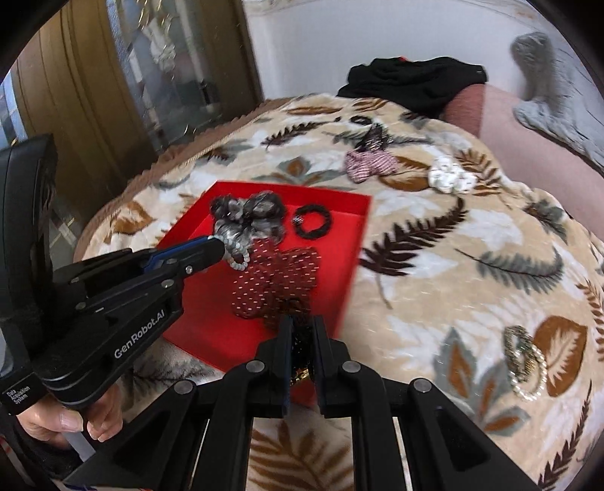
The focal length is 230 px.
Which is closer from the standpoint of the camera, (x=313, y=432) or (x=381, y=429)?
(x=381, y=429)

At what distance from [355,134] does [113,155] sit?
0.811m

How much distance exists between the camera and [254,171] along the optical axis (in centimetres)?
38.9

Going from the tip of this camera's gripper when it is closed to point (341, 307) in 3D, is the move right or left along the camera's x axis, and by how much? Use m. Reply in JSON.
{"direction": "right", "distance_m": 0.039}

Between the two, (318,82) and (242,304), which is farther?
(318,82)

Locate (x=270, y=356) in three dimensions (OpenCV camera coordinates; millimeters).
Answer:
(-12, 40, 90)

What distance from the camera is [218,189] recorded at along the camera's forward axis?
336 mm

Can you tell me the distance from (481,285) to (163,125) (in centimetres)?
104.7

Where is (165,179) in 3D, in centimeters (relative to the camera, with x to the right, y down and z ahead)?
(-29.3, -18.0, 42.7)

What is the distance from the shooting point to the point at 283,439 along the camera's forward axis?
14.2 cm

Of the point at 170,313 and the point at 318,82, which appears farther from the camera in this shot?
the point at 318,82

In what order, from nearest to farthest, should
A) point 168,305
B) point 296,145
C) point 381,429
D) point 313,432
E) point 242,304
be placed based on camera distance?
point 381,429
point 168,305
point 313,432
point 242,304
point 296,145

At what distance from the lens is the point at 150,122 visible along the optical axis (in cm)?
63.3

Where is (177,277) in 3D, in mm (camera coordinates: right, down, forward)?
(-69, 9, 120)

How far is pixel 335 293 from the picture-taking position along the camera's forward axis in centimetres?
22.2

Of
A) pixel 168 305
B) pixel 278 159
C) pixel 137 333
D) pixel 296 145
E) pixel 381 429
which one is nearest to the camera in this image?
pixel 381 429

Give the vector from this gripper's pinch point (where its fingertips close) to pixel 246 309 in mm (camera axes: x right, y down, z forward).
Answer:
(-45, 5, 64)

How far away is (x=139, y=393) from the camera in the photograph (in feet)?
0.559

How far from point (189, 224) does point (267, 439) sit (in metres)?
0.281

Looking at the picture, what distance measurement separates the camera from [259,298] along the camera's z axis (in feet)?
0.651

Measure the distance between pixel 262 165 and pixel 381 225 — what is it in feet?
0.820

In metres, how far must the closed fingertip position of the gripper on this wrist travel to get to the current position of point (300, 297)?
0.065

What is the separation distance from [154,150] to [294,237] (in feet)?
2.672

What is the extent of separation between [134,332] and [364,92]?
0.731 meters

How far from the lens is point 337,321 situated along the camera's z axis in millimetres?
197

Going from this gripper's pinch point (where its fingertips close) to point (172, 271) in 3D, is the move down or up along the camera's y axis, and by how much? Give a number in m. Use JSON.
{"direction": "up", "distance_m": 0.031}

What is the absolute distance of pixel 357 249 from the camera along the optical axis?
25.4cm
